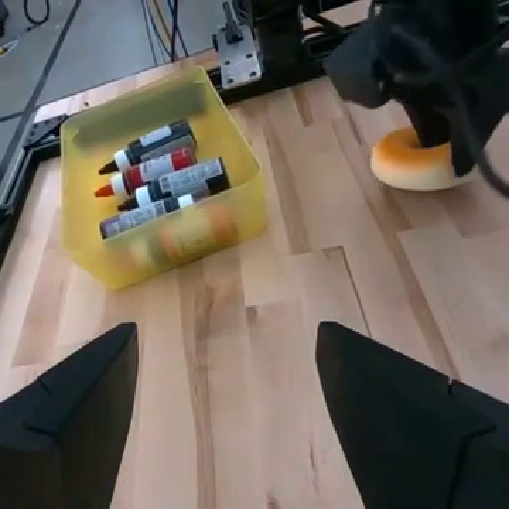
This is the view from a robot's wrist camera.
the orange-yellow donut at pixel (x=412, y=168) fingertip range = 33.6 centimeters
